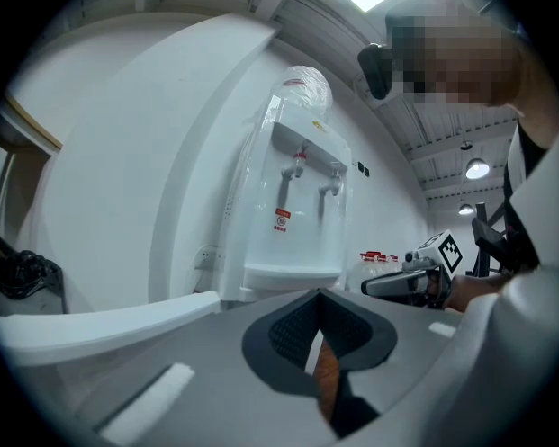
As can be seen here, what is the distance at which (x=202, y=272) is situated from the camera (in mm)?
526

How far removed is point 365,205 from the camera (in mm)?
1159

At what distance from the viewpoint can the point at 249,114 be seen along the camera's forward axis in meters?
0.695

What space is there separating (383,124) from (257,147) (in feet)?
9.330

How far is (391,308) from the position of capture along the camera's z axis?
5.3 cm

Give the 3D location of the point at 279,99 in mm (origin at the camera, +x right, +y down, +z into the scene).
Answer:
(-3, -304, 262)

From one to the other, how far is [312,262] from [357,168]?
128.1 cm

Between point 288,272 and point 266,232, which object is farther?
point 266,232

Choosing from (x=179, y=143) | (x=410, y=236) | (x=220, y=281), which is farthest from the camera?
(x=410, y=236)

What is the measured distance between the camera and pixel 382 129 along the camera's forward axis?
5.692ft

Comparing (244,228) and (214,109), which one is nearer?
(244,228)

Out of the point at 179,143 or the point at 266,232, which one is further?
the point at 179,143

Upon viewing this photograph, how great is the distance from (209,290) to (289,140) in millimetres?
638

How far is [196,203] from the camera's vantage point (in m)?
0.548

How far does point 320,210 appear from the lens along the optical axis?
13.21 inches

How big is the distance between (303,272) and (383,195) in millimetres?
1744

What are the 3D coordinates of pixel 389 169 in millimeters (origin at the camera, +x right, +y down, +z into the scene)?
(1643, -817, 1607)

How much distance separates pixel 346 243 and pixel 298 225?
148 mm

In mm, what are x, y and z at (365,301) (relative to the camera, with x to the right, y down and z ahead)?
(54, 50, 70)

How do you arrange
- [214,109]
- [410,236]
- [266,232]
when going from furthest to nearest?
[410,236] → [214,109] → [266,232]

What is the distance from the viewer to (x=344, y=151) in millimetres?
353

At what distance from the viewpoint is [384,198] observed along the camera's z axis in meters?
1.409

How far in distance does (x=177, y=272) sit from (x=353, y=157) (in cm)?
159.1
